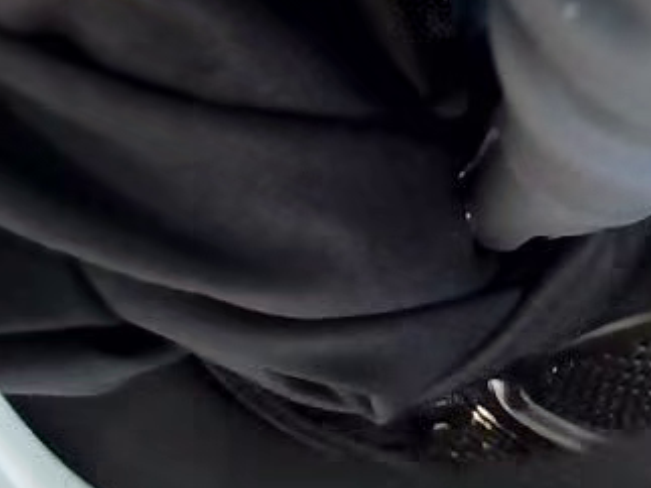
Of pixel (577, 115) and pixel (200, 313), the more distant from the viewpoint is pixel (200, 313).
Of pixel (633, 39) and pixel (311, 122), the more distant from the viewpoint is pixel (311, 122).
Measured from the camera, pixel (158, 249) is 3.3 inches away.
